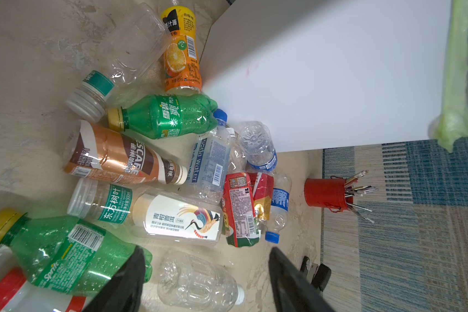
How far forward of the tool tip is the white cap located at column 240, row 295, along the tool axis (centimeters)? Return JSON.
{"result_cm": 12.2}
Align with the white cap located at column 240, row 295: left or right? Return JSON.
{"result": "right"}
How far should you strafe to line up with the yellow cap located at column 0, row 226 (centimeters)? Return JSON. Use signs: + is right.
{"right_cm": -18.5}
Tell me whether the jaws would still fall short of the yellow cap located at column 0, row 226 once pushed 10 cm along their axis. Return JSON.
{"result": false}
